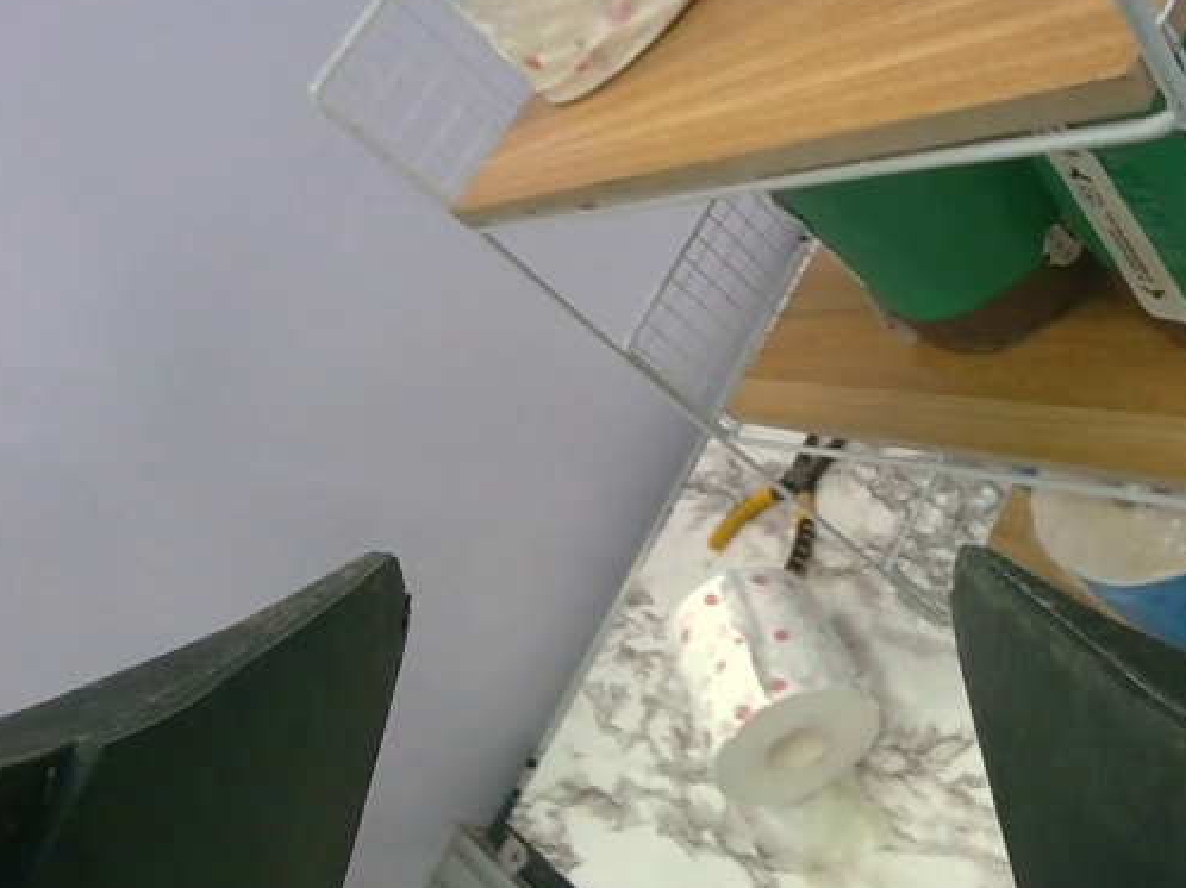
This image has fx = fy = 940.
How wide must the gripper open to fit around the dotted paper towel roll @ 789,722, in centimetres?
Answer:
10.4 centimetres
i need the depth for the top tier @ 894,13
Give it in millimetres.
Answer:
219 millimetres
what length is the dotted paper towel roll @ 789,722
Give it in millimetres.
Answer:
153 millimetres
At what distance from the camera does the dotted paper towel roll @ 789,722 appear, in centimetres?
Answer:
57.0 centimetres
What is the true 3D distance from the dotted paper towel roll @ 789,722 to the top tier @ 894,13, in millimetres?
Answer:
443 millimetres
